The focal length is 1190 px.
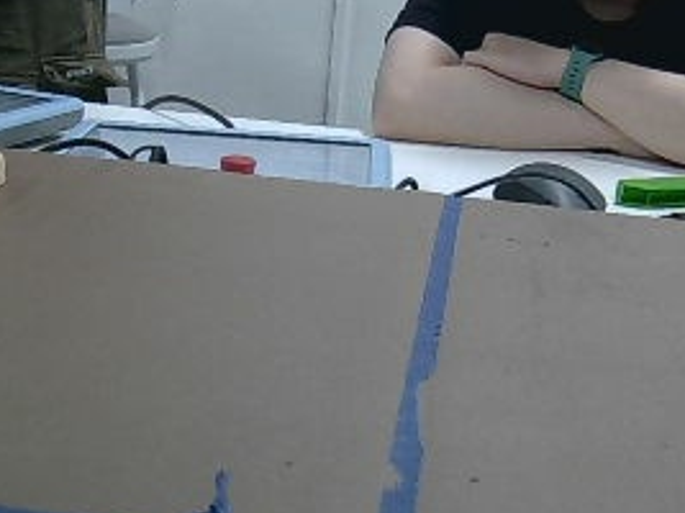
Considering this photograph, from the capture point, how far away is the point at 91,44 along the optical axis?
5.817 ft

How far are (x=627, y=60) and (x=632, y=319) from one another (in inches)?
33.53

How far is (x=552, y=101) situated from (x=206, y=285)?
894 millimetres

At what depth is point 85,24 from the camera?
176.0cm

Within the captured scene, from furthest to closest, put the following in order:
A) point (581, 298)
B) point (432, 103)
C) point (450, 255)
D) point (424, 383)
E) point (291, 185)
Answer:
point (432, 103) → point (291, 185) → point (450, 255) → point (581, 298) → point (424, 383)

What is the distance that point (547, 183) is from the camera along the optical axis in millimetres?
1051

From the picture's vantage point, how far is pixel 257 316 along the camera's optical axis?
1.536 ft

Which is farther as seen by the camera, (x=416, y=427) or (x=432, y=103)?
(x=432, y=103)

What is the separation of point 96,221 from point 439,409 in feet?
0.793

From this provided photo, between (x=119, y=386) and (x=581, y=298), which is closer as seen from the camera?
(x=119, y=386)

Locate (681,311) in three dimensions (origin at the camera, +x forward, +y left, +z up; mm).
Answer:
(519, -145, -24)

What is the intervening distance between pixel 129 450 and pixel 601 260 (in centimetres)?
30.7

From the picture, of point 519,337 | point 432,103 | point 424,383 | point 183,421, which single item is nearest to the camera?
point 183,421

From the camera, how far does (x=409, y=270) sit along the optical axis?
54.3 cm

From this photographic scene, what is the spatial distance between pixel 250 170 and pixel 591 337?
0.503 metres

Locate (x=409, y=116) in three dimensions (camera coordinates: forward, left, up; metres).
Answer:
(1.316, -0.072, 0.151)

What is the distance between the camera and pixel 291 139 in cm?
113.5

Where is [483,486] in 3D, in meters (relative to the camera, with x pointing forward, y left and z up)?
(0.349, -0.042, -0.068)

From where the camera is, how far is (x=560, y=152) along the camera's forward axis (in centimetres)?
133.2

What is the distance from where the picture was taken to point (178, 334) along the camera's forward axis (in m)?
0.443

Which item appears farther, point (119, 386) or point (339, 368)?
point (339, 368)

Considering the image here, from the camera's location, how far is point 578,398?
1.377ft

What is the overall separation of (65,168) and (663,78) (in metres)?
0.767
